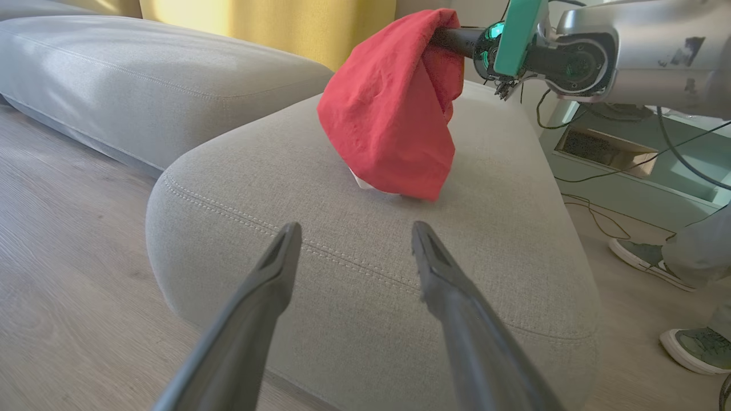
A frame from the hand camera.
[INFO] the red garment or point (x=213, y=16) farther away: point (x=213, y=16)
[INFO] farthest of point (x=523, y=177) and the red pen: can't see any red pen
